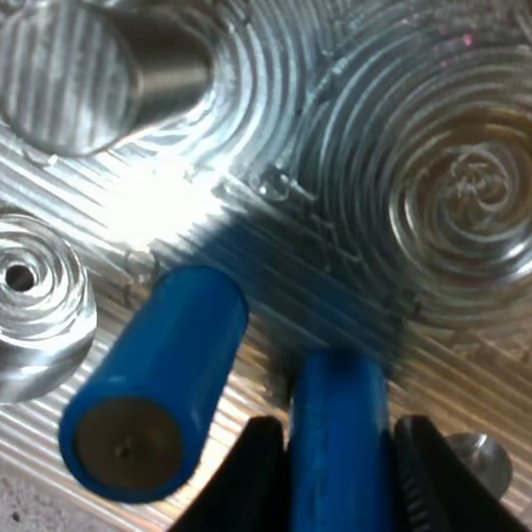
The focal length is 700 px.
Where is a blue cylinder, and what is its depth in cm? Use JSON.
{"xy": [135, 425], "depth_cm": 8.7}
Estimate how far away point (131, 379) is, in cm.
8.7
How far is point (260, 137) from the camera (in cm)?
11.8
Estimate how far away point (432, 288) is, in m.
0.125
